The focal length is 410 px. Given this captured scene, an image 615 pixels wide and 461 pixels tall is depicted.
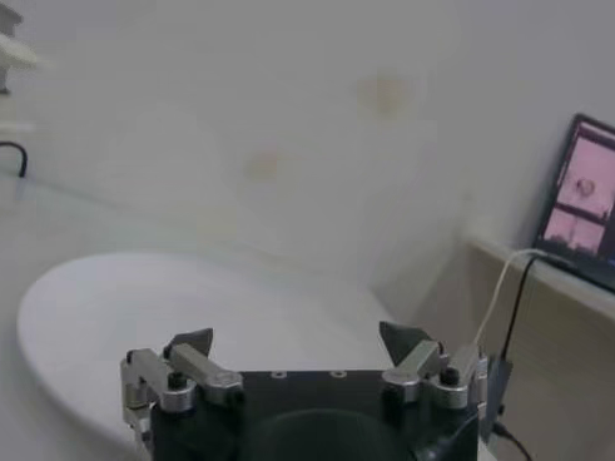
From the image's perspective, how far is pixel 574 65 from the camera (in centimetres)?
72.9

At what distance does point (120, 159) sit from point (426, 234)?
539mm

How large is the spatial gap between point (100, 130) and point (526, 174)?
2.396 ft

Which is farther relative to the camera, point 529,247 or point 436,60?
point 529,247

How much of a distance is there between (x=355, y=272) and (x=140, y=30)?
0.53 metres

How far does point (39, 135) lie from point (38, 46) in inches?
5.26

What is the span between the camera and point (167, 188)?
67.2 centimetres

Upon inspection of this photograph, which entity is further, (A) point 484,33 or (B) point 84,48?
(A) point 484,33

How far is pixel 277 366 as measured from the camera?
0.37 m

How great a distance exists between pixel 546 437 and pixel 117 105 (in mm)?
1022

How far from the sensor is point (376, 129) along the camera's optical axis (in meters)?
0.70

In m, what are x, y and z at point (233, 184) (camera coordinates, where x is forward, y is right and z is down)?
(0.686, -0.125, -0.076)

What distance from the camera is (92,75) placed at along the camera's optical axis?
24.57 inches

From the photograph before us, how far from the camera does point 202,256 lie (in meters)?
0.59

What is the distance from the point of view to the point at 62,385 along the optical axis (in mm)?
228

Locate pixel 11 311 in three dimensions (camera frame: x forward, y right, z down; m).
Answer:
(0.311, -0.237, 0.065)

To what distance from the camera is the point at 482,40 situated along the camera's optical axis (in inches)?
27.39

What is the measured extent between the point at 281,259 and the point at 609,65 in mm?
651

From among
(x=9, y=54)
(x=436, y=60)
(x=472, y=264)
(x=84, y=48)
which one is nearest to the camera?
(x=9, y=54)

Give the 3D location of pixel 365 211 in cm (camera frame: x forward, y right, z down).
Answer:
(72.9, 9.8, -3.3)

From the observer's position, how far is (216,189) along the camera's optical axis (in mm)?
684

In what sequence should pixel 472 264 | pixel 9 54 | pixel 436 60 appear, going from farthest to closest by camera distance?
pixel 472 264, pixel 436 60, pixel 9 54

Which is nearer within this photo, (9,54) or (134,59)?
(9,54)
